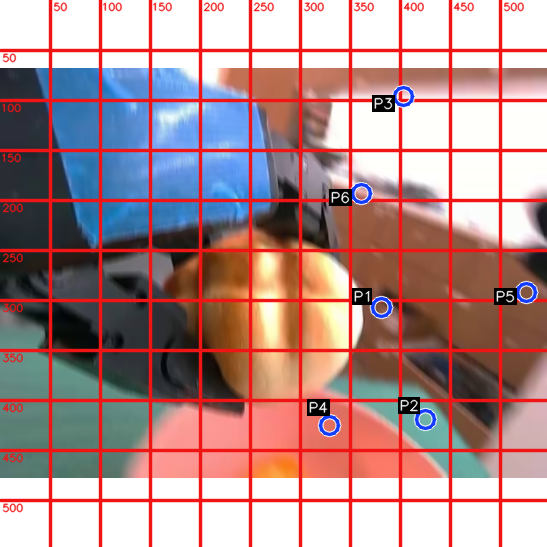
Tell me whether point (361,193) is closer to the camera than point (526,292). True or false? false
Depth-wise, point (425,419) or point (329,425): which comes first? Should be point (329,425).
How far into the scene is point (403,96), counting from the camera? I'd estimate 6.9 ft.
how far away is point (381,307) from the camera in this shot Close to 5.7 ft.
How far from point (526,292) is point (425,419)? approx 4.3 ft
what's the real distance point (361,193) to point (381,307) Best guess: 2.5 ft.
